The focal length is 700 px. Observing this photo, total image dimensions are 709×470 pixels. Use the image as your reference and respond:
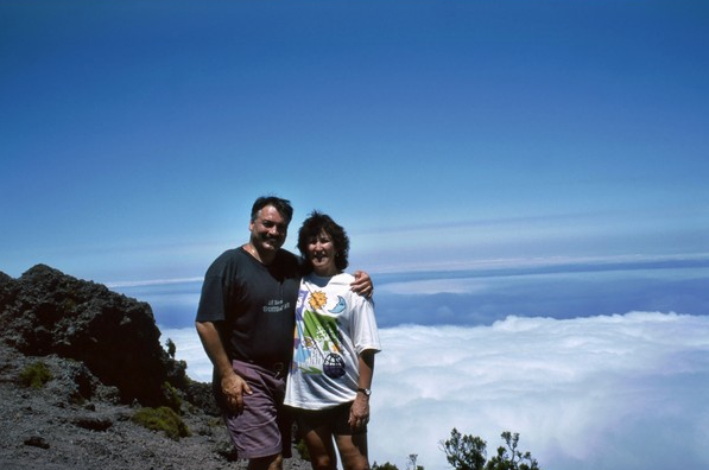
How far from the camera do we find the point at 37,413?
30.2ft

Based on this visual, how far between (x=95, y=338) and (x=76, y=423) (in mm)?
2529

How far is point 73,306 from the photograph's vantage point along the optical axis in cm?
1148

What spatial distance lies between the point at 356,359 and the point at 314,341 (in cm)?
32

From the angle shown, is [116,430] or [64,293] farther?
[64,293]

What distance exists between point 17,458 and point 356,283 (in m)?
5.03

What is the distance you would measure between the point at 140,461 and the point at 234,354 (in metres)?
4.44

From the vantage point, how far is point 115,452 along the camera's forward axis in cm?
847

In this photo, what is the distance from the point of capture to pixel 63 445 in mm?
8284

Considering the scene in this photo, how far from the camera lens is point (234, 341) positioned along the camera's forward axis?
188 inches

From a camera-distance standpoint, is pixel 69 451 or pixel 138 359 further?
pixel 138 359

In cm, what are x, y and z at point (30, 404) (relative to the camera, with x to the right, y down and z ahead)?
(-438, 229, 948)

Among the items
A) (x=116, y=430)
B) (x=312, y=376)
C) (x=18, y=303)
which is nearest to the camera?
(x=312, y=376)

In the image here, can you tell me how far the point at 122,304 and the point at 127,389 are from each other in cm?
147

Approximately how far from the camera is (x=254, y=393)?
475 centimetres

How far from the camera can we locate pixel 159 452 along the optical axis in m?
8.94

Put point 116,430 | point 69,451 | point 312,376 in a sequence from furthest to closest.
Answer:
point 116,430, point 69,451, point 312,376

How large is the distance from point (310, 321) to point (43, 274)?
831cm

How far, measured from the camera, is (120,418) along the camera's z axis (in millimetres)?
10158

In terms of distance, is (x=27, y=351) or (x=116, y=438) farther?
(x=27, y=351)

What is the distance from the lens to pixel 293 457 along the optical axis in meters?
9.88

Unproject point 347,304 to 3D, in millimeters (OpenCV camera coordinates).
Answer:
(-47, 463, 4653)

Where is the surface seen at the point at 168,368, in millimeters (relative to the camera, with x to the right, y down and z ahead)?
(-3377, 2421, 12683)
